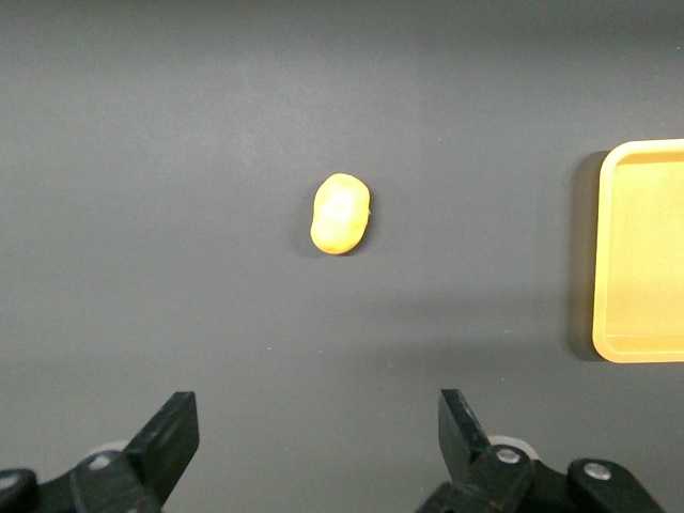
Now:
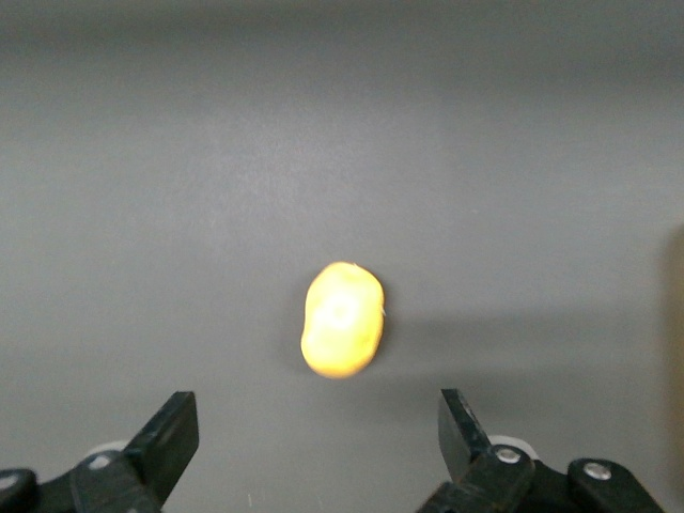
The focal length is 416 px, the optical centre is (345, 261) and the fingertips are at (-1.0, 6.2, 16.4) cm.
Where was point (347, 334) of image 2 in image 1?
[344, 223]
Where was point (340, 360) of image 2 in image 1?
[338, 241]
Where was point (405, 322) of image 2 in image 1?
[385, 219]
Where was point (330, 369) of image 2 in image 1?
[331, 248]
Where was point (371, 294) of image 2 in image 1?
[361, 195]
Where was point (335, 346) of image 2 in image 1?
[335, 232]
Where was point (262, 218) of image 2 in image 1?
[281, 140]
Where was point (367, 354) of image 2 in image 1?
[357, 236]
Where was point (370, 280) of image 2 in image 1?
[361, 186]
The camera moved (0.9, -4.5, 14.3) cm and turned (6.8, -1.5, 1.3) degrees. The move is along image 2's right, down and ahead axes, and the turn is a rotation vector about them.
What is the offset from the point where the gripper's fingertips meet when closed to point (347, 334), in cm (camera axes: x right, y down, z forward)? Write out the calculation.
In image 1: (344, 223)
Lens distortion: small
Corrected for the turn = (344, 223) rotated by (-6.8, 1.5, -1.3) degrees = (355, 272)
Parallax in y = 272 − 334 = -62 px
Pixels from centre = 272 − 261 = 11 px
Depth = (focal length × move down − pixels from centre × move ahead) ÷ parallax = (416 × (-4.5) − 11 × 14.3) ÷ (-62) = (-1872 − 157.3) ÷ (-62) = -2029.3 ÷ (-62) = 32.7 cm
Right of the camera = (x − centre x) × depth ÷ focal length = (347 − 345) × 32.7 ÷ 416 = 0.2 cm
Down from the camera = (y − centre y) × depth ÷ focal length = (334 − 261) × 32.7 ÷ 416 = 5.7 cm
From the fingertips = (right, down, depth) − fingertips = (0.2, 5.7, 32.7) − (-1.0, 6.2, 16.4) = (1.2, -0.5, 16.3) cm
Would the fingertips close on that exact spot? no
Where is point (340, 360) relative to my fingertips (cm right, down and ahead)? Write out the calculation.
In image 1: (338, 241)
Lens distortion: small
Corrected for the turn = (338, 241) rotated by (-6.8, 1.5, -1.3) degrees = (349, 290)
Parallax in y = 290 − 360 = -70 px
Pixels from centre = 290 − 261 = 29 px
Depth = (focal length × move down − pixels from centre × move ahead) ÷ parallax = (416 × (-4.5) − 29 × 14.3) ÷ (-70) = (-1872 − 414.7) ÷ (-70) = -2286.7 ÷ (-70) = 32.7 cm
Right of the camera = (x − centre x) × depth ÷ focal length = (340 − 345) × 32.7 ÷ 416 = -0.4 cm
Down from the camera = (y − centre y) × depth ÷ focal length = (360 − 261) × 32.7 ÷ 416 = 7.8 cm
From the fingertips = (right, down, depth) − fingertips = (-0.4, 7.8, 32.7) − (-1.0, 6.2, 16.4) = (0.6, 1.6, 16.3) cm
Would the fingertips close on that exact spot? no
